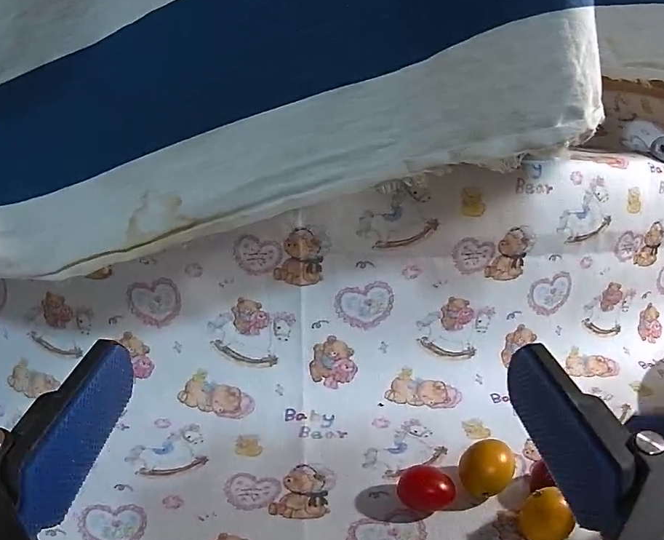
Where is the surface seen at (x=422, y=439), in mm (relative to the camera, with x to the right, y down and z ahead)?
(52, 98, 240)

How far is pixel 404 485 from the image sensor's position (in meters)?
0.192

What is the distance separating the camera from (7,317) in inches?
9.85

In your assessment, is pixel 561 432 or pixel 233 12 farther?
pixel 233 12

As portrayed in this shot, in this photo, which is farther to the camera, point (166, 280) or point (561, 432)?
point (166, 280)

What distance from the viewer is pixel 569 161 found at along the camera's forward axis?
0.853 ft

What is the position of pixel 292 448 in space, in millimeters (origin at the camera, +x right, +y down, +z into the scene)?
(-22, 101, 237)

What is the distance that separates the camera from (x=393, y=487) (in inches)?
8.23

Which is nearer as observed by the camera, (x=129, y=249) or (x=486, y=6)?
(x=486, y=6)

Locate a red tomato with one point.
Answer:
(425, 486)

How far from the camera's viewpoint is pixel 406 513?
19.3 centimetres

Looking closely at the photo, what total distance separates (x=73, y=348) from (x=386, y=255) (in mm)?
213

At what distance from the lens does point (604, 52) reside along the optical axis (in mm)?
202

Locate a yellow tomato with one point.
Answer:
(491, 466)

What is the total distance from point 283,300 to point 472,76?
0.172m

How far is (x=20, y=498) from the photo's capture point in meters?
0.053

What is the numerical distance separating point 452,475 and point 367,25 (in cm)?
22.1

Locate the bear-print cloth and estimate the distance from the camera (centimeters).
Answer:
[291,311], 27.3 centimeters

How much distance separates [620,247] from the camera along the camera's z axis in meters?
0.277

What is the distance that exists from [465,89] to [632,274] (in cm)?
23.6
